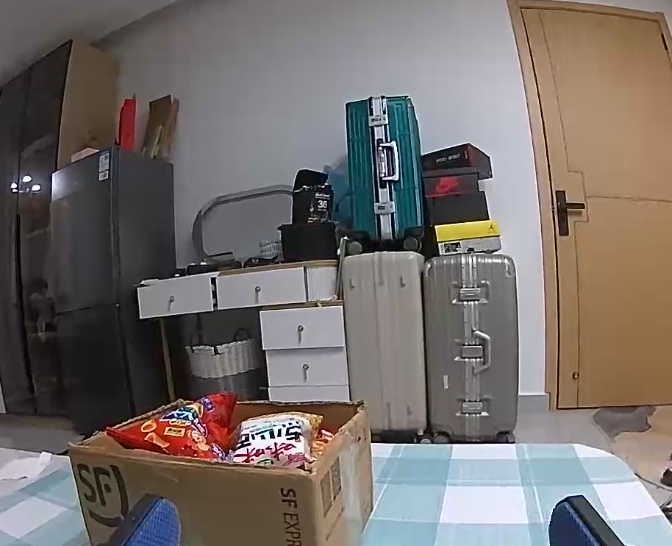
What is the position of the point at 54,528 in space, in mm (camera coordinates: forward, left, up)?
(327, 287, -230)

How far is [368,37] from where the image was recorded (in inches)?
93.32

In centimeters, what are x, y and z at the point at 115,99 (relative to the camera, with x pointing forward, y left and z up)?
(282.7, 156.7, 132.7)

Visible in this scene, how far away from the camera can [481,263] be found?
1713 millimetres

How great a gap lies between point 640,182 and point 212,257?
2.373 meters

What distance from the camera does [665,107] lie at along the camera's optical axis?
194.5cm

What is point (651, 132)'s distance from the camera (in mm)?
1969

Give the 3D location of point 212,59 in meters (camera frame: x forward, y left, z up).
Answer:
(2.614, 0.786, 1.406)

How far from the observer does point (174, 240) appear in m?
2.613

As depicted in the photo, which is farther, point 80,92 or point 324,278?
point 80,92

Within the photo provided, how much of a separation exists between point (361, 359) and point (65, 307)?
1.761m

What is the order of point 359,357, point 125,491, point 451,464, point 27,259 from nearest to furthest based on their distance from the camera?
point 125,491 → point 451,464 → point 359,357 → point 27,259

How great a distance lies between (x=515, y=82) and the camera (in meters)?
2.165

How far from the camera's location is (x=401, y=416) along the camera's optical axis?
1.795m

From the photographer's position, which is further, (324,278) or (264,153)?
(264,153)

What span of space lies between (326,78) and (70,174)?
1.552m

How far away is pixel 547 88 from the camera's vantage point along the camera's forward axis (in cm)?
211.9

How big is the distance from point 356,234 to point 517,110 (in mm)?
1138

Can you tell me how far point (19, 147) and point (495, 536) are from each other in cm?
346.6

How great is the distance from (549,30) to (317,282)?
196.1cm

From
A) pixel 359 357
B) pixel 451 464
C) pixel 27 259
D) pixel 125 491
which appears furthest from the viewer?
pixel 27 259

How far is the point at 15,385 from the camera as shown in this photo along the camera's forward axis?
8.234 ft

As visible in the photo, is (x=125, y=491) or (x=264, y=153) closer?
(x=125, y=491)
